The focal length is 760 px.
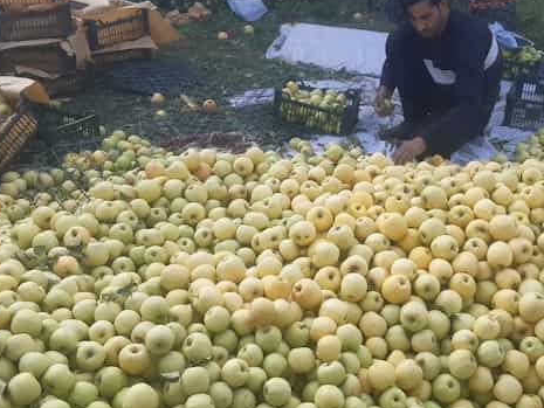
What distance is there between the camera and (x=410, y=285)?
128 inches

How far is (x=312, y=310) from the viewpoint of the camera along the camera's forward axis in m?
3.23

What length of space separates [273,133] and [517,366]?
4.39 metres

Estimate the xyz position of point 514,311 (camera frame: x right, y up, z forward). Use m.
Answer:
(1.05, -0.47, 3.21)

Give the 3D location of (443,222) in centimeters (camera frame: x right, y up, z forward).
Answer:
(83, -9, 360)

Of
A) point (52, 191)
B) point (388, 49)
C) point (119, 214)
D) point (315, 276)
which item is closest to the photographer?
point (315, 276)

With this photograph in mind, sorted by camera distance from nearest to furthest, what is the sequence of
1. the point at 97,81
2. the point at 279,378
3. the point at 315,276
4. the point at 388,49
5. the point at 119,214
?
1. the point at 279,378
2. the point at 315,276
3. the point at 119,214
4. the point at 388,49
5. the point at 97,81

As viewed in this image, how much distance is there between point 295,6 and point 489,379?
27.5ft

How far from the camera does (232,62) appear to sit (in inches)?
354

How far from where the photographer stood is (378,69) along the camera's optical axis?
8.66m

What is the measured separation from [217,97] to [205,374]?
552 centimetres

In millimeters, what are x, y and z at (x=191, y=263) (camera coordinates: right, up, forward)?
(-361, -270, 3515)

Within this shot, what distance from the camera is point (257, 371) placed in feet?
9.39

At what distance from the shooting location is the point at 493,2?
31.3 feet

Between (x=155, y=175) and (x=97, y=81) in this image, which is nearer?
(x=155, y=175)

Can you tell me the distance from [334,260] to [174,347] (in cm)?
88

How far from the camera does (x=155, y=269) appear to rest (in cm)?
362

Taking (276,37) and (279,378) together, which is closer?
(279,378)

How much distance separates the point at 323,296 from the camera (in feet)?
10.6

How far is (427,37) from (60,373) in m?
4.41

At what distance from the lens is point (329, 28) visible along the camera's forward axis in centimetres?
940

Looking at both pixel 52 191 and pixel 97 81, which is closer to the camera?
pixel 52 191

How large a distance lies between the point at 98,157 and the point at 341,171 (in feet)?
6.56
